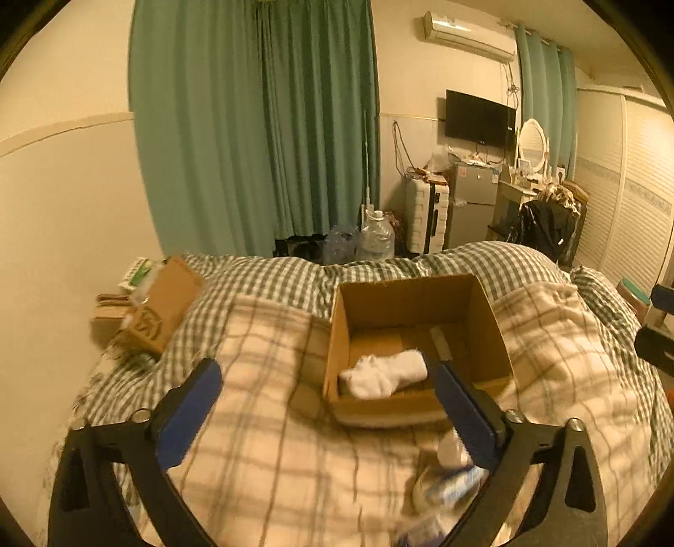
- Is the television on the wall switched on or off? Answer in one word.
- off
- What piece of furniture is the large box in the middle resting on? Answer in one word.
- bed
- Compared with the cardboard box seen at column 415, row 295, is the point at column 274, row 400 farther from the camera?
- no
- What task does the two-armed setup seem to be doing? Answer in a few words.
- packing or unpacking a box
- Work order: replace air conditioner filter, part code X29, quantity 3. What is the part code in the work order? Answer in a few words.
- X29
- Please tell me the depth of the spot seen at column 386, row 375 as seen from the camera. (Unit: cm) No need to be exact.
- The spot seen at column 386, row 375 sits about 33 centimeters away.
